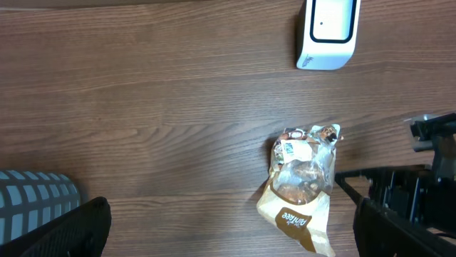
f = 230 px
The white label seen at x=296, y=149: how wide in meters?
0.028 meters

